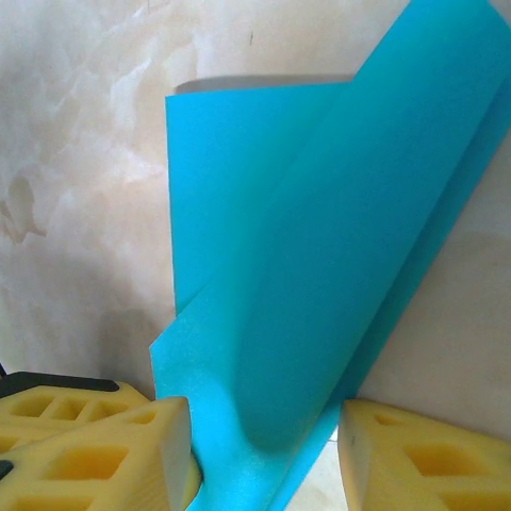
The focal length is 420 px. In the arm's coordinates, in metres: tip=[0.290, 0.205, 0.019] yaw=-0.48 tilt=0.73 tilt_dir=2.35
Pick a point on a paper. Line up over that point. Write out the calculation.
Paper: pixel (330, 266)
Going straight down, the gripper lands at: (271, 416)
Gap right in the picture ≈ 0.012 m
Gap up in the picture ≈ 0.037 m
Picture right, in the arm's axes = (cos(yaw), sin(yaw)) = (cos(-0.48), sin(-0.48)) = (0.887, -0.462)
Picture up, in the arm's axes = (-sin(yaw), cos(yaw)) = (0.462, 0.887)
Move = gap right × picture right + gap up × picture up = 0.012 × (0.887, -0.462) + 0.037 × (0.462, 0.887) = (0.028, 0.027) m
Goal = tip + move = (0.290, 0.205) + (0.028, 0.027) = (0.318, 0.232) m
Distance to move = √(0.028² + 0.027²) = 0.039 m
Already lined up (within 0.02 m)? 0.039 ≥ 0.02, so no
